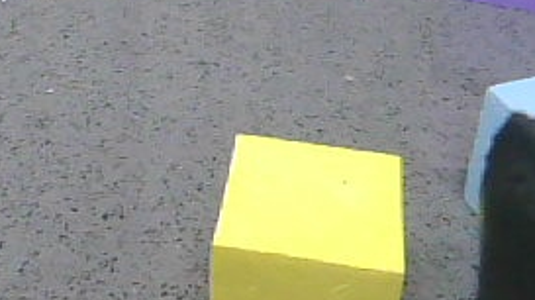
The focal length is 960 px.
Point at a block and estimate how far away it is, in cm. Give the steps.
Location: (308, 251)
Edges: (213, 254), (402, 283)
Size in the image = √((402 − 213)² + (283 − 254)²) = 191 px
Physical size ≈ 5.9 cm
Depth = focal length × physical size ÷ size in the image = 960 × 5.9 ÷ 191 = 29.7 cm
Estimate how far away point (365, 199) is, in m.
0.324
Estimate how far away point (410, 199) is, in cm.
41.8
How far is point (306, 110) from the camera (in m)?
0.475
